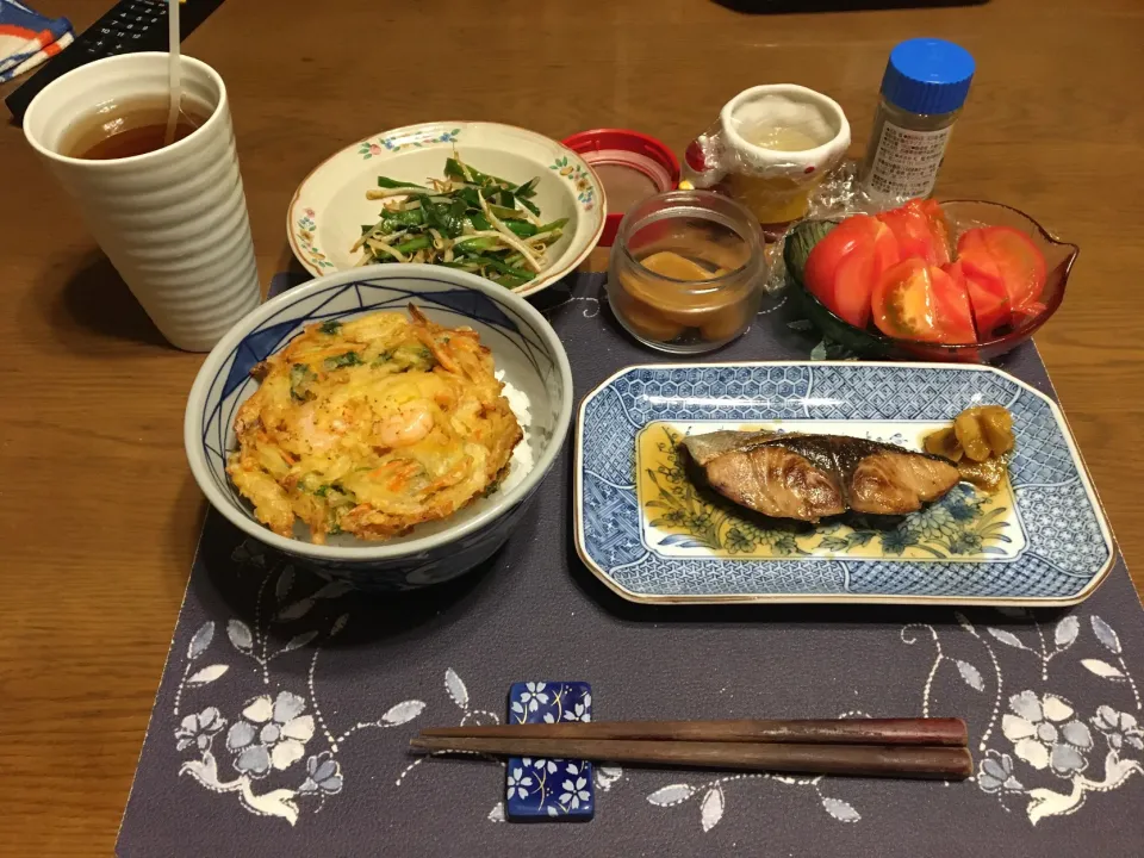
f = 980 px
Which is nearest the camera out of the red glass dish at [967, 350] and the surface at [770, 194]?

The red glass dish at [967, 350]

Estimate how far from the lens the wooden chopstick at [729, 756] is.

368 millimetres

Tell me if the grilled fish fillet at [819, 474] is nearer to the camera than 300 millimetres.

Nope

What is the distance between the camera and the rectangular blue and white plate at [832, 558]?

422 millimetres

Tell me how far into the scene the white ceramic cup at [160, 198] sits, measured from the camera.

439 millimetres

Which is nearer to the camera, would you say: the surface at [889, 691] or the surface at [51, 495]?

The surface at [889, 691]

